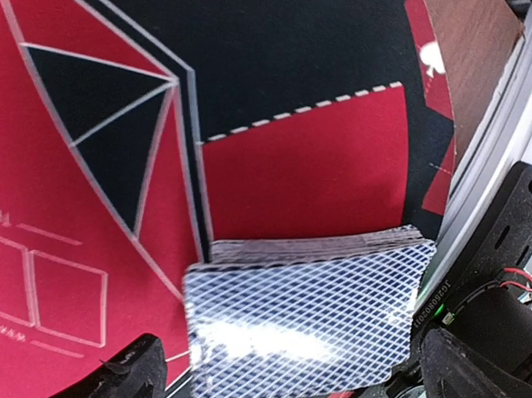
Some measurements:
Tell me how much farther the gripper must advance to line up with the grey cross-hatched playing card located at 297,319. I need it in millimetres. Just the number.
13

